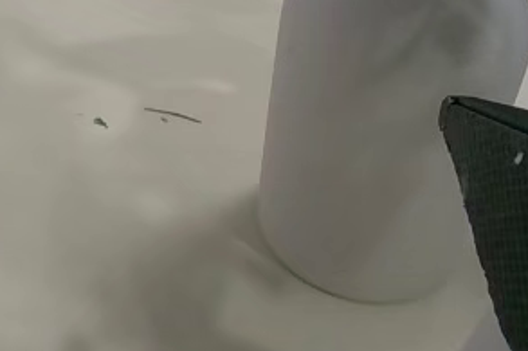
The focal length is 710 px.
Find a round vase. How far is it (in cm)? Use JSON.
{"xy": [393, 101], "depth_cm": 21.4}
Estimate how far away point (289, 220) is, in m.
0.254
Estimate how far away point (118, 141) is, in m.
0.327
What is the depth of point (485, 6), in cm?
20.3
